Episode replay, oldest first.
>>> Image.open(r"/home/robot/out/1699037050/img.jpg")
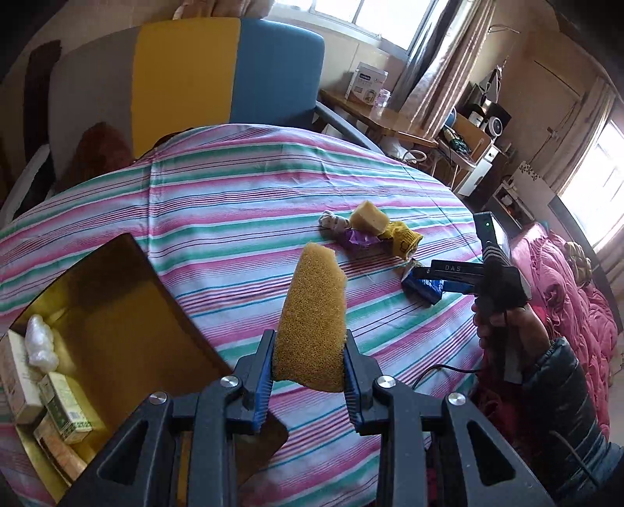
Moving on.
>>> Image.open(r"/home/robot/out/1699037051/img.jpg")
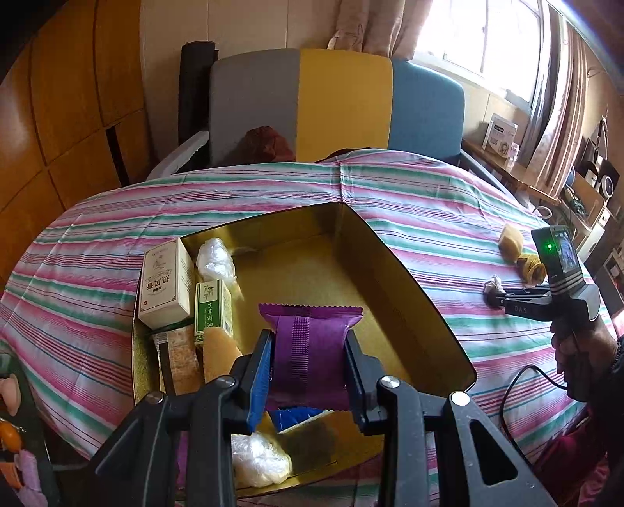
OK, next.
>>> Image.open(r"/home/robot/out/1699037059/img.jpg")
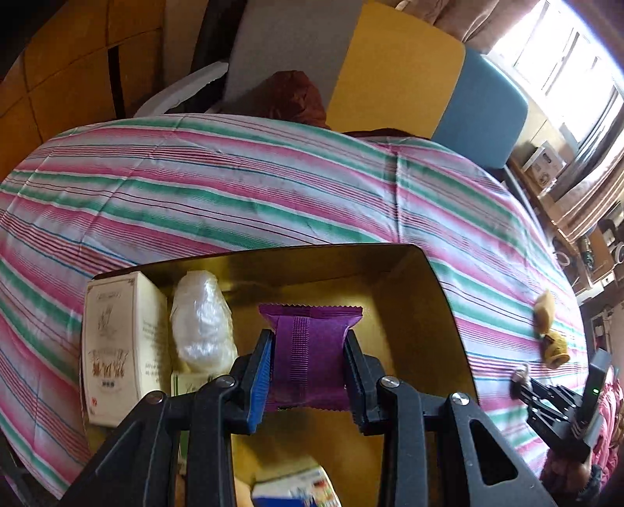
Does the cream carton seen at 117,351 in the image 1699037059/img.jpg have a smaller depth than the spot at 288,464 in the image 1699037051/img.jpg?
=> Yep
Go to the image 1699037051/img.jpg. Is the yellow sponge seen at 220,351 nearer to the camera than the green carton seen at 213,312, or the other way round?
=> The yellow sponge
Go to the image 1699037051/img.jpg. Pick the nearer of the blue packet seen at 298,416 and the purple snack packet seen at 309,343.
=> The purple snack packet
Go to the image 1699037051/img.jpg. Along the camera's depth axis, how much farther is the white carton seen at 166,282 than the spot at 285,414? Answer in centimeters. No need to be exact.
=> 5 cm
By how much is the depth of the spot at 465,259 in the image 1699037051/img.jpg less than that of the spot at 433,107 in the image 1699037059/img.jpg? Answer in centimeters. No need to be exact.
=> 25 cm
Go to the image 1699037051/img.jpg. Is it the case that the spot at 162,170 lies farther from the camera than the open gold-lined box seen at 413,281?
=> Yep
